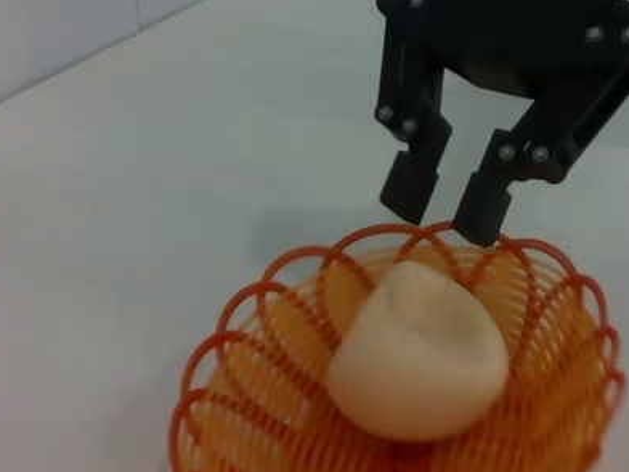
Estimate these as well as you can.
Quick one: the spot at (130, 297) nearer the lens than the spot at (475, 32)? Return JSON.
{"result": false}

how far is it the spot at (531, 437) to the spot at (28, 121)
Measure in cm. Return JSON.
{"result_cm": 35.3}

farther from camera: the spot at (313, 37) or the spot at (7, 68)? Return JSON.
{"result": "spot at (313, 37)"}

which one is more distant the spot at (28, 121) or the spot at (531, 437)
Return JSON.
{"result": "spot at (28, 121)"}

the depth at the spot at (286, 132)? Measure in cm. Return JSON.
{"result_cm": 55.1}

